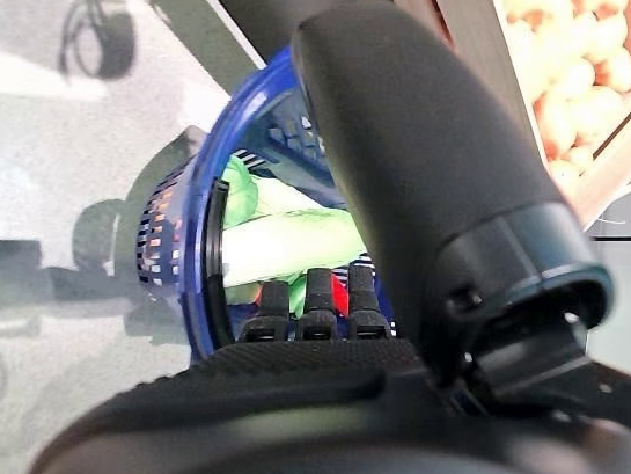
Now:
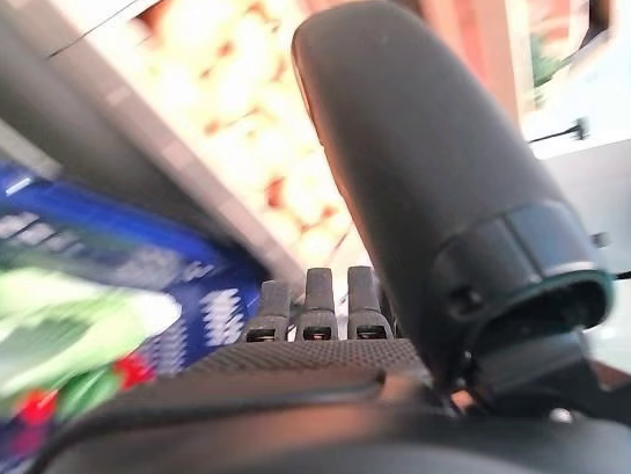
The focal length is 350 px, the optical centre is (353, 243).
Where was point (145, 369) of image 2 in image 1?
hidden
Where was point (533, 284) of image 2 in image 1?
on the gripper
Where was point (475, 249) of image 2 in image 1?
on the gripper
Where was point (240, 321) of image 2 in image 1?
hidden
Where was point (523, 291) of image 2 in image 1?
on the gripper
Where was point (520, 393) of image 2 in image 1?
on the gripper
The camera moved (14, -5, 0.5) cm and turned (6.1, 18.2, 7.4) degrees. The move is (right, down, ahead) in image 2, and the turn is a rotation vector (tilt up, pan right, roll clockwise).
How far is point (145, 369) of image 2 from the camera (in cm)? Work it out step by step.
Match in image 1: hidden, so can't triangulate
Depth: about 53.2 cm
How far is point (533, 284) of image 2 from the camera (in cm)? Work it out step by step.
Match in image 1: it moves with the camera, so can't triangulate
Depth: about 5.0 cm
